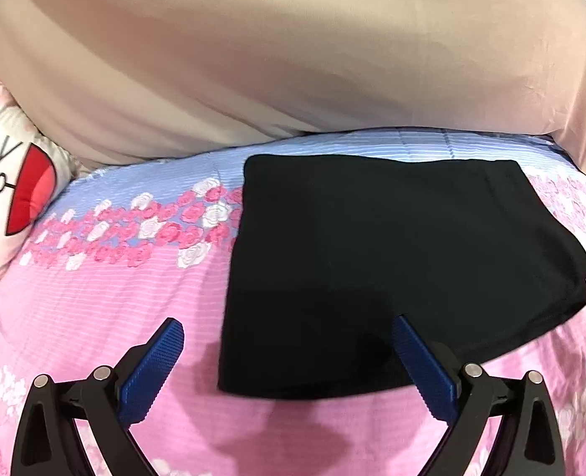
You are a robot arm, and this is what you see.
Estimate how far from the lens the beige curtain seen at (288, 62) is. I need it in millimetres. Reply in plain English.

Maybe 215 mm.

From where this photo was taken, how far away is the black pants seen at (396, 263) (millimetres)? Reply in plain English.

It's roughly 185 mm from the lens.

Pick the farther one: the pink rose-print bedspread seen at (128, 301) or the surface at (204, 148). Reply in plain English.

It's the surface at (204, 148).

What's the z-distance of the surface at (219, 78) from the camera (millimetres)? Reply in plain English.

Estimated at 243 mm.

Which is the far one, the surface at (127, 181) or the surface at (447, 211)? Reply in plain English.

The surface at (127, 181) lies farther out.

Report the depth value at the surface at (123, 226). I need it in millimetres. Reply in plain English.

I'd say 286 mm.

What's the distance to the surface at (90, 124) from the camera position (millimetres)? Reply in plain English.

Roughly 291 mm from the viewpoint.

